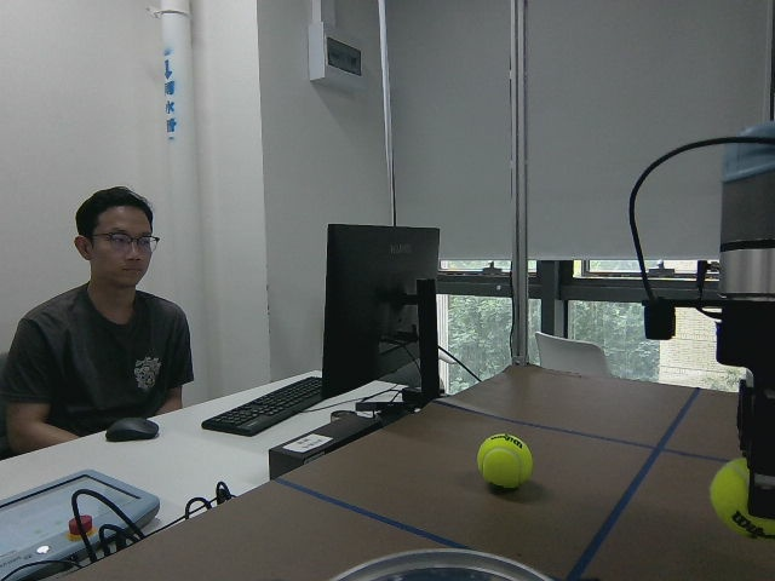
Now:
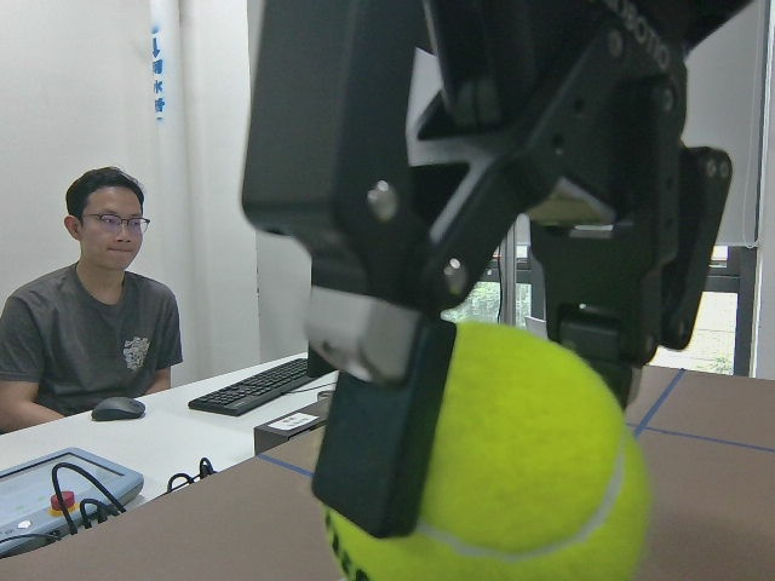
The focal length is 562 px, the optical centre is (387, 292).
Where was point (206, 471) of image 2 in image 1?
[223, 495]
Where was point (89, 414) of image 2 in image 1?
[103, 435]
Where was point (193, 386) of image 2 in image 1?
[205, 406]
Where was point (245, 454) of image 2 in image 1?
[260, 477]
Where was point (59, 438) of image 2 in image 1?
[75, 460]
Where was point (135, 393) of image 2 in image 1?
[147, 413]
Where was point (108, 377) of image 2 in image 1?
[120, 396]
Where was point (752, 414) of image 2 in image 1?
hidden
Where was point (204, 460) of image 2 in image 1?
[220, 484]
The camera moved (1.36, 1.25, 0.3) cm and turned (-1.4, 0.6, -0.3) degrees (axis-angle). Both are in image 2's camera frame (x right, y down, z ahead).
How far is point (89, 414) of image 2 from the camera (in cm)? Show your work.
Same point in image 1: (103, 435)
Lens distortion: small
Corrected for the turn = (103, 435) rotated by (1.4, -0.6, 0.3) degrees = (97, 420)
Disparity in x = 97 − 89 = 8 px, too small to triangulate
Depth by eye ≈ 120.8 cm
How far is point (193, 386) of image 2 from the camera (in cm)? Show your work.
Same point in image 1: (205, 406)
Lens distortion: small
Corrected for the turn = (205, 406) rotated by (1.4, -0.6, 0.3) degrees = (199, 391)
Disparity in x = 199 − 193 = 6 px, too small to triangulate
Depth by eye ≈ 141.7 cm
